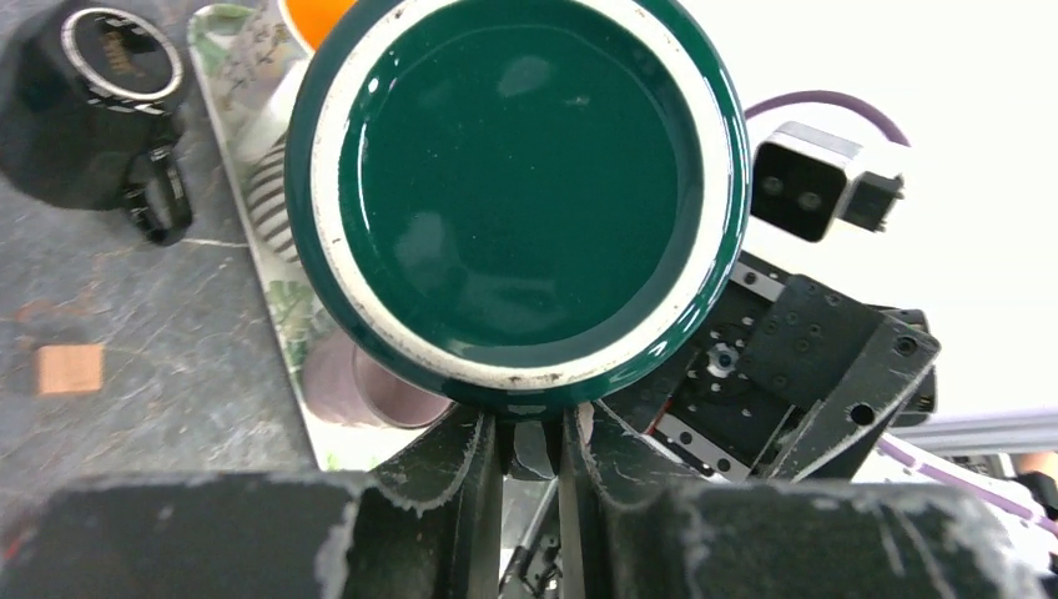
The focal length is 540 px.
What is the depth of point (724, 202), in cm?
8.8
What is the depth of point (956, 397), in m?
0.670
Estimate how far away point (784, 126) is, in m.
0.240
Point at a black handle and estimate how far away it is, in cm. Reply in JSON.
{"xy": [164, 233], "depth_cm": 32.6}
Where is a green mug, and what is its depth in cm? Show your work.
Location: (519, 155)
Edges: (288, 209), (747, 209)
Size in the image = 747 - 288 = 459 px
Physical size ≈ 7.8 cm
Distance from the camera = focal length · physical size / size in the image = 540 · 7.8 / 459 = 9.2 cm
